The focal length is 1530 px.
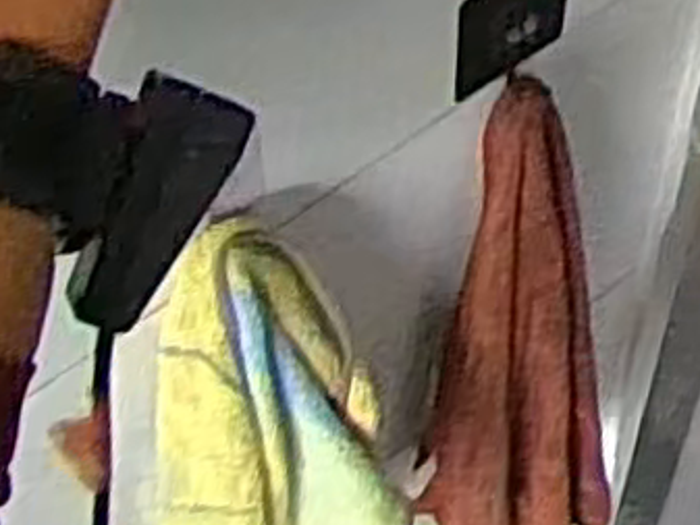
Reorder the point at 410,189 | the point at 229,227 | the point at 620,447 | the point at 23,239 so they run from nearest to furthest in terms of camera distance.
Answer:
the point at 23,239
the point at 229,227
the point at 410,189
the point at 620,447

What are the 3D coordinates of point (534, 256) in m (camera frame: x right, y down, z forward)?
(0.094, -0.003, 0.775)

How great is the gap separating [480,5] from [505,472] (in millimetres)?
362

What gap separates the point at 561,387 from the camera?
0.881m

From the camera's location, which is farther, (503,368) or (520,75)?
(503,368)

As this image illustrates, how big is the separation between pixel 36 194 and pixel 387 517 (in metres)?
0.410

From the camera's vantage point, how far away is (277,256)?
0.653m

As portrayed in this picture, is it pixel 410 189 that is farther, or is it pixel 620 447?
pixel 620 447

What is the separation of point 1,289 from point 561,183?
0.410 m

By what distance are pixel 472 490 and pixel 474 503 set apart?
1.5 cm

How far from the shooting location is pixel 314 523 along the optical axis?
31.50 inches

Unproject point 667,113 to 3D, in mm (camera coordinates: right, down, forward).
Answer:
(181, -85, 863)

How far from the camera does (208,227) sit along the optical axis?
63.3cm

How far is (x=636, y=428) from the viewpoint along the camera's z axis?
1.215 m

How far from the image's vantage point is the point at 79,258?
0.413 meters

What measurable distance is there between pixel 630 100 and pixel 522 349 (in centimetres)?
14.9

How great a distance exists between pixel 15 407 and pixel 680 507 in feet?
4.716

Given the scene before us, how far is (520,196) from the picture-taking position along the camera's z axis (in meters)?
0.747

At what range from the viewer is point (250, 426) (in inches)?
27.41

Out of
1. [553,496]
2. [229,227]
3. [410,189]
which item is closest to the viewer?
[229,227]

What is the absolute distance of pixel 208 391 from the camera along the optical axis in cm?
68.0

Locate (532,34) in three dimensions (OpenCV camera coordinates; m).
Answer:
(0.084, -0.106, 0.706)

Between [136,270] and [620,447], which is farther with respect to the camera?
[620,447]
